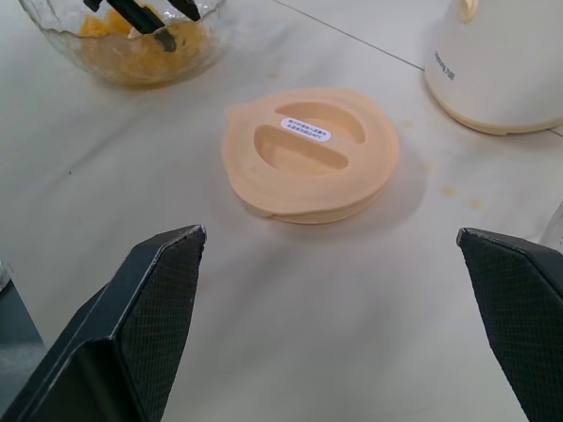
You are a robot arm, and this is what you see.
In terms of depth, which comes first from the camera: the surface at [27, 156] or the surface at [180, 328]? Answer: I'd say the surface at [180, 328].
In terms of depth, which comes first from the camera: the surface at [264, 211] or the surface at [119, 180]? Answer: I'd say the surface at [264, 211].
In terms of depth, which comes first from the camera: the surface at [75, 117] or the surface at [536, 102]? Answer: I'd say the surface at [536, 102].
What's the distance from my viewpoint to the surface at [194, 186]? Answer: Close to 27.4 centimetres.
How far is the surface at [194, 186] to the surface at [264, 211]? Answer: Roughly 6.5 centimetres.
